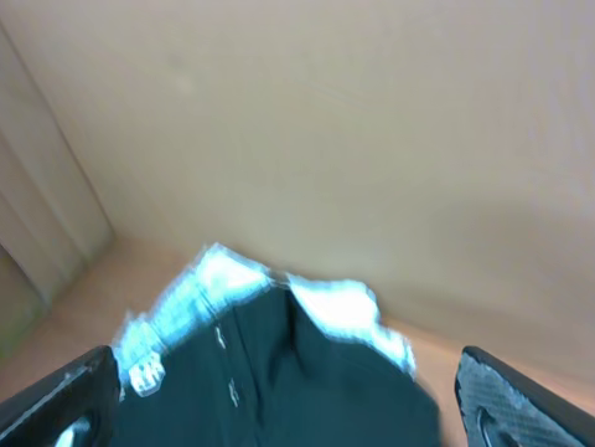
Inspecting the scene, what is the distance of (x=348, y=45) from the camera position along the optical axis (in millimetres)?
218

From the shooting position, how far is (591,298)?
0.902ft

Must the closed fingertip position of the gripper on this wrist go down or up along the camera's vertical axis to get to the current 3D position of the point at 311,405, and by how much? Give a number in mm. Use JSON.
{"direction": "down", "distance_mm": 86}

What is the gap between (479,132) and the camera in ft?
0.721

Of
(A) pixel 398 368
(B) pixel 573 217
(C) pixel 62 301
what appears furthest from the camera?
(C) pixel 62 301

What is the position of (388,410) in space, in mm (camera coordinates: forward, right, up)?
(259, 59, -121)

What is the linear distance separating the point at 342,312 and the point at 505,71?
0.217 metres

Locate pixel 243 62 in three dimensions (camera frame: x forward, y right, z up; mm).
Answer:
(255, -34, 102)

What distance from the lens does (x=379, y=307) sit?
15.49 inches

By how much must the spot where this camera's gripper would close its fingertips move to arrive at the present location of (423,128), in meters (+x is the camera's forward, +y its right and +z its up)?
(0.137, 0.075, 0.088)

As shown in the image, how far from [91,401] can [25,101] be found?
1.288 ft

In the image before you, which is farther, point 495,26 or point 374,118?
point 374,118

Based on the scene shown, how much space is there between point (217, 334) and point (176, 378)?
0.137 ft

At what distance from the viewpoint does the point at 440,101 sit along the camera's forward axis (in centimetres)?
21.7

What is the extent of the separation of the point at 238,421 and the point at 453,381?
207 mm

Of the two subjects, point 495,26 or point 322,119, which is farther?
point 322,119

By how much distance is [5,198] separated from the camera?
394 millimetres

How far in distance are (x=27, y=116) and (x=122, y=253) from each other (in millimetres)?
190

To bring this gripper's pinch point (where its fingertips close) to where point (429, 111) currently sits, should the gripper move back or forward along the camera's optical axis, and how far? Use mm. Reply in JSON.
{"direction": "forward", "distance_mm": 129}

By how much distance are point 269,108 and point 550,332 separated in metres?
0.276

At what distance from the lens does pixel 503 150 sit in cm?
22.2

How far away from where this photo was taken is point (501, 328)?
1.113ft

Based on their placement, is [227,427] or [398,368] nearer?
[227,427]

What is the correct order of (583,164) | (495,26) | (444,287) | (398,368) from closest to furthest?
(495,26)
(583,164)
(398,368)
(444,287)

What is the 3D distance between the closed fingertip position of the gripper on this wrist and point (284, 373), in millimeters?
194

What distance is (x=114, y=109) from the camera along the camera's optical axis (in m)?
0.345

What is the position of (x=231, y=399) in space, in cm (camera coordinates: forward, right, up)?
(26.9, -4.5, -11.8)
